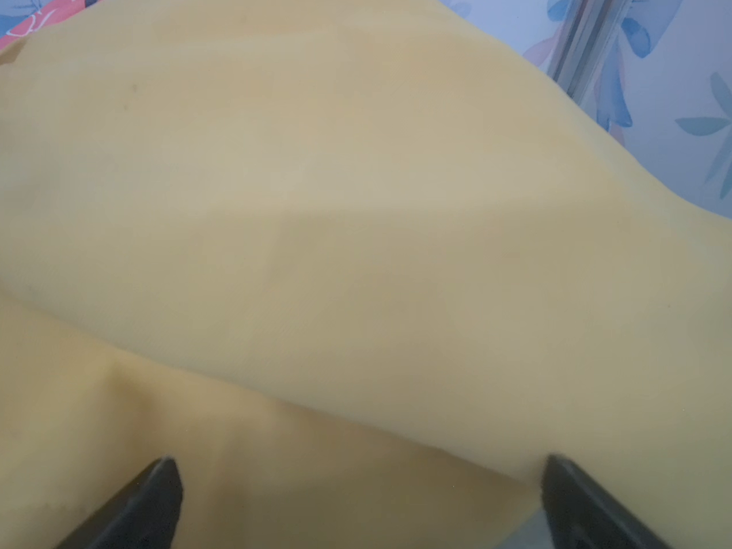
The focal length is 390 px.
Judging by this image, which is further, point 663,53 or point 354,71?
point 663,53

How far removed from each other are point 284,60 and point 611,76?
0.39m

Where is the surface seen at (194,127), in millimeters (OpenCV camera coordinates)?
(-56, -45, 124)

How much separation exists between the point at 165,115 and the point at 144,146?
14 mm

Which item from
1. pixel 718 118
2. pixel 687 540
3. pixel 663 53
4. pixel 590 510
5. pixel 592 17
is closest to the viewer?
pixel 590 510

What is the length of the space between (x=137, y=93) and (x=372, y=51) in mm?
84

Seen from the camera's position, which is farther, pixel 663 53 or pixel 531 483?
pixel 663 53

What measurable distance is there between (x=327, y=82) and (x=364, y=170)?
3.6 centimetres

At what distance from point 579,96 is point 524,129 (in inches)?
14.50

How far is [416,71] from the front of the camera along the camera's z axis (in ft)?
0.44

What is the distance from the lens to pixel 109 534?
6.5cm

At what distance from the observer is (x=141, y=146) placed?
0.398ft

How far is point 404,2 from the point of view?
14.6cm

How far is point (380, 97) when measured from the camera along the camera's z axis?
0.422 ft

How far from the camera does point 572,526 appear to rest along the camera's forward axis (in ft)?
0.29

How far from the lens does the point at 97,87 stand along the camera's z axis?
5.40 inches

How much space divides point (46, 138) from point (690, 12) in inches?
17.03

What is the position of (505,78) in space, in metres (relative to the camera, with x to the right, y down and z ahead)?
(0.050, -0.066, 0.136)

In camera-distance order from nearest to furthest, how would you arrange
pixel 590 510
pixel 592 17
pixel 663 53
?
pixel 590 510
pixel 663 53
pixel 592 17

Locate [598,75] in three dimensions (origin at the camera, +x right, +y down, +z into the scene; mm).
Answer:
(243, -196, 400)

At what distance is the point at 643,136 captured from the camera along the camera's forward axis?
0.35 m

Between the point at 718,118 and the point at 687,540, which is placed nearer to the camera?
the point at 687,540

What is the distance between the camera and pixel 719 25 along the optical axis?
0.929 feet
